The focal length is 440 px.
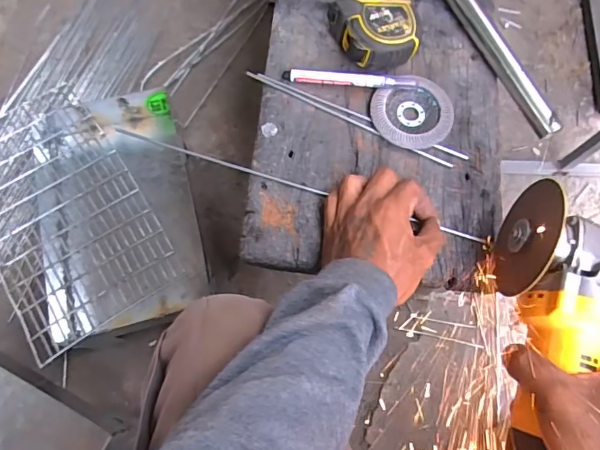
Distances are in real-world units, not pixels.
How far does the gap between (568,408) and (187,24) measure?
956mm

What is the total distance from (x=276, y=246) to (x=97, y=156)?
16.24 inches

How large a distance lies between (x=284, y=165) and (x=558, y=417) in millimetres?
296

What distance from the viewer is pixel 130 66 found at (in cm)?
92.2

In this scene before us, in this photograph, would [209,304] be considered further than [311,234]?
No

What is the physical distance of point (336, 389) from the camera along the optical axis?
0.255 metres

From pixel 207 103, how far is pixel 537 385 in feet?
2.552

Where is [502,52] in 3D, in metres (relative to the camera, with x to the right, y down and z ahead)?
(0.212, -0.180, 0.460)

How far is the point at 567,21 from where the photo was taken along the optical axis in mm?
983

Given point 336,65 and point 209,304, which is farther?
point 336,65

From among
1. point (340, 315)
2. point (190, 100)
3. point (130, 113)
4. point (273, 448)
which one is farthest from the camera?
point (190, 100)

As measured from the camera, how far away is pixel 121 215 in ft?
2.086

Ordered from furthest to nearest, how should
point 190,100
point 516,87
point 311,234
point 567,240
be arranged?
1. point 190,100
2. point 516,87
3. point 311,234
4. point 567,240

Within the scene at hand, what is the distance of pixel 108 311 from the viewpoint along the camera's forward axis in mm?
597

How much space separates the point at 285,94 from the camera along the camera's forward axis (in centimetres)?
45.1

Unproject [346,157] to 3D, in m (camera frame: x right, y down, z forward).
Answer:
(0.047, -0.067, 0.437)

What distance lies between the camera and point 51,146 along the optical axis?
706 millimetres

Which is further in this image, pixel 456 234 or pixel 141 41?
pixel 141 41

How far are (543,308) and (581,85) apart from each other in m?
0.819

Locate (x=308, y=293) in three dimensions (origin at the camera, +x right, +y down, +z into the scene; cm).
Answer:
(0.6, 4.9, 31.8)

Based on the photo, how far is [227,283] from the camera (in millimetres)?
800

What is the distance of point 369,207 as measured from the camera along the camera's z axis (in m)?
0.361

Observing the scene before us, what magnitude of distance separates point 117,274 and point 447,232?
44.2cm
